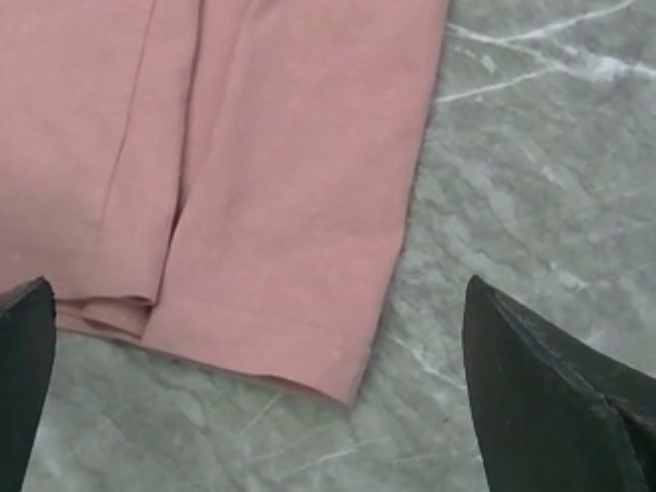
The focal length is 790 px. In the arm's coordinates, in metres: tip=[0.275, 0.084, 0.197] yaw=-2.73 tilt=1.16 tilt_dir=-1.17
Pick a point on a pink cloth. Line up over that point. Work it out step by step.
Pink cloth: at (157, 97)
Spot straight below the gripper: (268, 372)
Offset right in the picture ≈ -0.053 m
Offset up in the picture ≈ 0.124 m
Picture right, in the arm's axes = (cos(yaw), sin(yaw)) = (cos(-2.73), sin(-2.73)) = (-0.916, -0.400)
Picture up, in the arm's axes = (-sin(yaw), cos(yaw)) = (0.400, -0.916)
Move = offset right × picture right + offset up × picture up = -0.053 × (-0.916, -0.400) + 0.124 × (0.400, -0.916) = (0.098, -0.092) m
Goal = tip + move = (0.275, 0.084) + (0.098, -0.092) = (0.373, -0.008) m
Distance to move = √(0.098² + (-0.092)²) = 0.134 m
Lined up already (within 0.02 m)? 0.134 ≥ 0.02, so no
